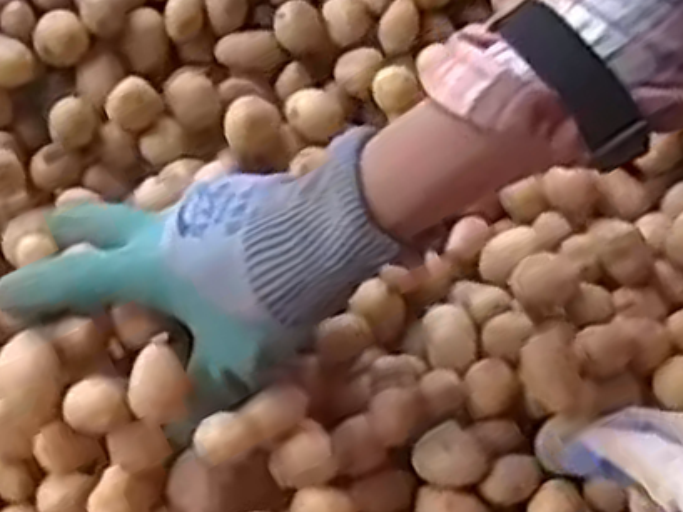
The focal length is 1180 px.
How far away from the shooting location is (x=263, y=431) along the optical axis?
0.52 m

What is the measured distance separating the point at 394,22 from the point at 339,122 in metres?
0.06

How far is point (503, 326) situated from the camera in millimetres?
571

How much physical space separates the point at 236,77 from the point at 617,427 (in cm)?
29.5

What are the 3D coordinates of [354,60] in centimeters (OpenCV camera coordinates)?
(0.7, -10.7, 65.5)

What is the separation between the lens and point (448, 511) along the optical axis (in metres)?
0.55

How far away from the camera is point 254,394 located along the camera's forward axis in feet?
1.71

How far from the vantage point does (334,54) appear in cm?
66.0

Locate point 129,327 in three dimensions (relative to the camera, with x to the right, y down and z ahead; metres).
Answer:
(-0.098, 0.033, 0.541)

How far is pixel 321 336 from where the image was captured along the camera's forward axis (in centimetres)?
59.0

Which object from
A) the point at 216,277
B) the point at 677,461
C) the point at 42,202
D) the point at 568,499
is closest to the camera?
the point at 677,461

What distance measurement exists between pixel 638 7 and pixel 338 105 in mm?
224

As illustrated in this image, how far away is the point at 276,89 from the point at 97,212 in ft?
0.47

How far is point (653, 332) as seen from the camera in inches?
23.01

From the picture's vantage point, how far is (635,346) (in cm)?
56.5

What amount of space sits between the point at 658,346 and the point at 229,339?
0.22m

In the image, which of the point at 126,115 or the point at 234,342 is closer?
the point at 234,342

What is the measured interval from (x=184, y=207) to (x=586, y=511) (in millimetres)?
237

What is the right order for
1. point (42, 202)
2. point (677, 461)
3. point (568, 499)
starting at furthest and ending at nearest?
point (42, 202), point (568, 499), point (677, 461)

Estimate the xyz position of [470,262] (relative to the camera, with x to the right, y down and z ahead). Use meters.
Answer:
(0.068, 0.004, 0.635)

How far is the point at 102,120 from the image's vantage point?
634mm

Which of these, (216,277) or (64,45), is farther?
(64,45)

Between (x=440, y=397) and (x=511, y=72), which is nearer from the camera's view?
(x=511, y=72)
